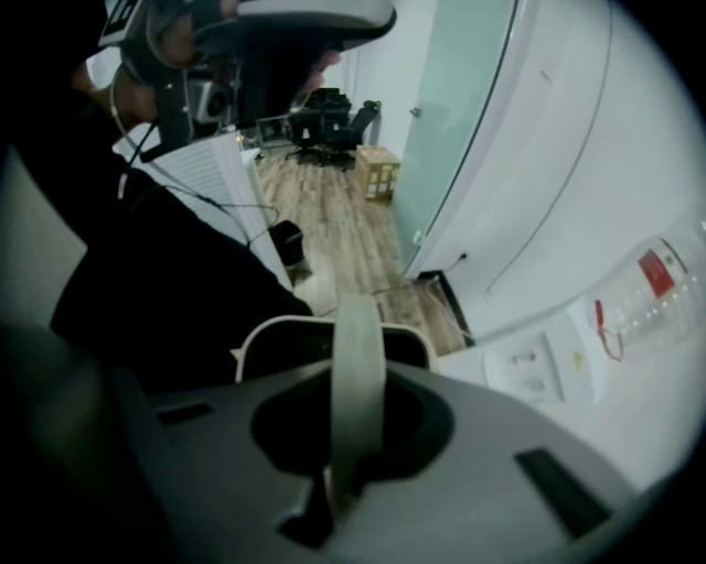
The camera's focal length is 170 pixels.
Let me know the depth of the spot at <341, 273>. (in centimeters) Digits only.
117.8
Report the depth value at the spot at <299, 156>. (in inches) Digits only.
90.8
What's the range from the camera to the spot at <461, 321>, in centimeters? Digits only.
96.9
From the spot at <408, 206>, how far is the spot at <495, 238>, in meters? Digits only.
0.636
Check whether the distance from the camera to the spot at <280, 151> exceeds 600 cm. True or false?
false
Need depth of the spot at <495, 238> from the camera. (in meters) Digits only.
0.688
